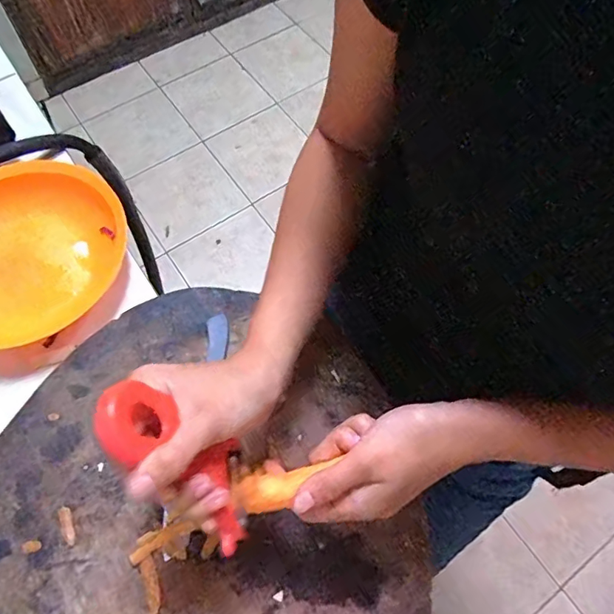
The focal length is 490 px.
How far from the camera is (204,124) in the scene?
1559 mm

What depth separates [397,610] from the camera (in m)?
0.365

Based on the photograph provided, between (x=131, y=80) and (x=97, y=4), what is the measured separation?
0.798 feet

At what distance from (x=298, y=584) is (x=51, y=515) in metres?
0.190

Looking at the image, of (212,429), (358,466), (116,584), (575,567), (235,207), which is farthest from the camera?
(235,207)

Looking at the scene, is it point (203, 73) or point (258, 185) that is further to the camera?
point (203, 73)

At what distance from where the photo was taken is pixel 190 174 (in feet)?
4.865

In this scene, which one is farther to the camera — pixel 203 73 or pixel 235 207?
pixel 203 73

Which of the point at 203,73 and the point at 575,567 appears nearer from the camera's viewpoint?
the point at 575,567

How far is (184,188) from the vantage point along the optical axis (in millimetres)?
1465

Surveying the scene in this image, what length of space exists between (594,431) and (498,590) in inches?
39.81

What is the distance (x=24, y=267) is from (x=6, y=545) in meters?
0.271

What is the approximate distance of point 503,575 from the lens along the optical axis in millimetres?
1151

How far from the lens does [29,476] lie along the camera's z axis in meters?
0.380

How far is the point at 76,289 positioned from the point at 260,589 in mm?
324

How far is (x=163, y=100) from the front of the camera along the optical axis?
1.560 metres

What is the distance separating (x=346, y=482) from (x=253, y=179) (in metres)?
1.314

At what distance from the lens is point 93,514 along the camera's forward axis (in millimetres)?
376

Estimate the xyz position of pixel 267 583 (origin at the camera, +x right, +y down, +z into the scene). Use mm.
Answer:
(-29, 195, 368)

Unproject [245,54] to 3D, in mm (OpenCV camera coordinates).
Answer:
(-225, -924, 1717)

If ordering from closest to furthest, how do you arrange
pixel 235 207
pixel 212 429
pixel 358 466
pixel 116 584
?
pixel 212 429
pixel 358 466
pixel 116 584
pixel 235 207

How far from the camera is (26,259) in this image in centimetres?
50.5

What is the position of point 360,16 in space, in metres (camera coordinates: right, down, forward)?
(0.033, -0.179, 0.293)
